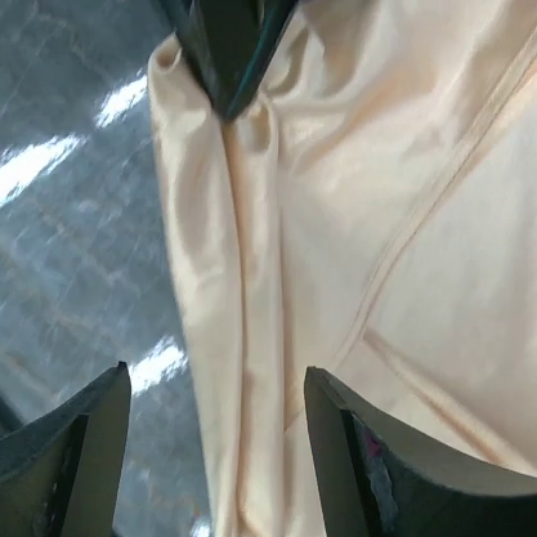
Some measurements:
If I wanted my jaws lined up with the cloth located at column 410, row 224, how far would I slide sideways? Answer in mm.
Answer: About 83 millimeters right.
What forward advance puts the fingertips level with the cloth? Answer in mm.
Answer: Roughly 87 millimeters ahead of the tips.
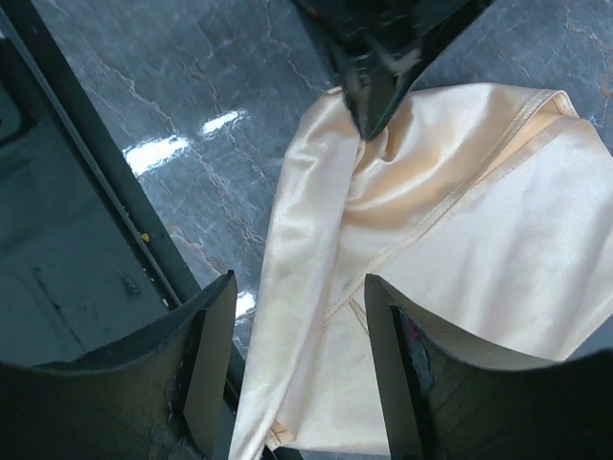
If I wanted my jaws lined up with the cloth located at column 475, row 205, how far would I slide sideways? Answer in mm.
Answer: About 116 millimeters right.
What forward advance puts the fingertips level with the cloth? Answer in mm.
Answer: Roughly 92 millimeters ahead of the tips.
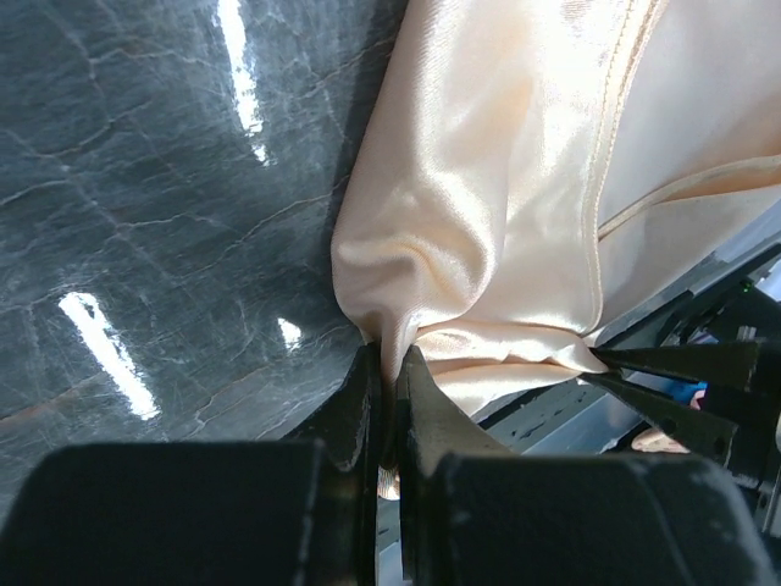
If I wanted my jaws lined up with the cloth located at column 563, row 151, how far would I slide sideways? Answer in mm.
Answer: About 51 millimeters right.
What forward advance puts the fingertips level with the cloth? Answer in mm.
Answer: Roughly 42 millimeters ahead of the tips.
